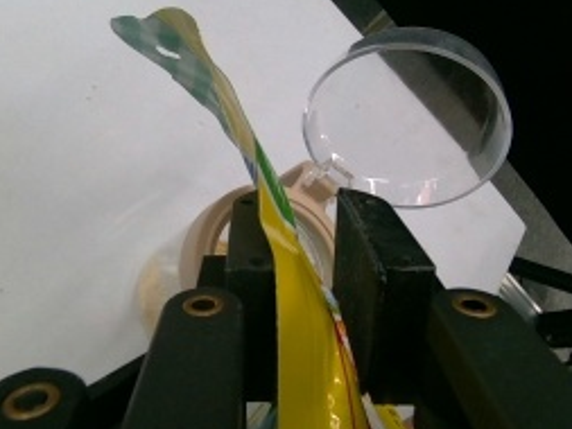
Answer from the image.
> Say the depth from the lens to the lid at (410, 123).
211 mm
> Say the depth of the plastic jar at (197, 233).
202 mm
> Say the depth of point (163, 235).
287 mm
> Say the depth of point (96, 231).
267 mm
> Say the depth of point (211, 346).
65 mm
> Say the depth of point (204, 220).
204 mm
